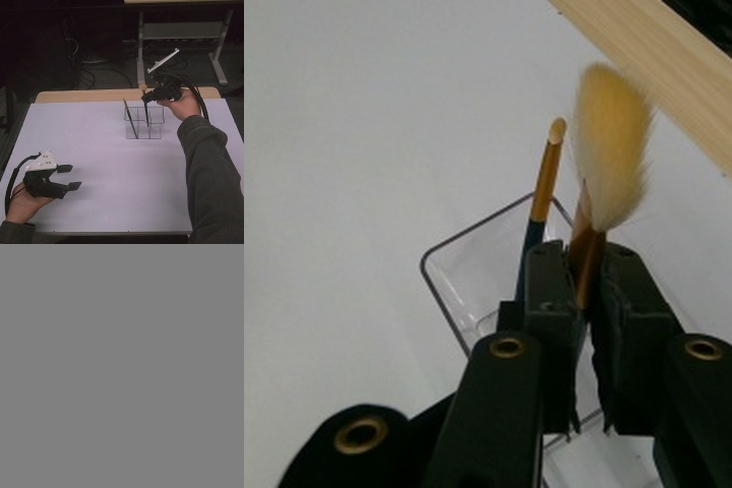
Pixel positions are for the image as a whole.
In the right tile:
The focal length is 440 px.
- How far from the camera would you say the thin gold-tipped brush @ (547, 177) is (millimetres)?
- Around 170 millimetres
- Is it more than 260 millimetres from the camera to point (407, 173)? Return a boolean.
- True
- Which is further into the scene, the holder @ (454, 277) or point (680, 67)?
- Point (680, 67)
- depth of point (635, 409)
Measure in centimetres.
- Around 7.5 centimetres
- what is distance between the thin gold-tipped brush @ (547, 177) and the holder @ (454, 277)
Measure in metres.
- Around 0.059 metres
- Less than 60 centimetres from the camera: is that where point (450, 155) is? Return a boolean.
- True
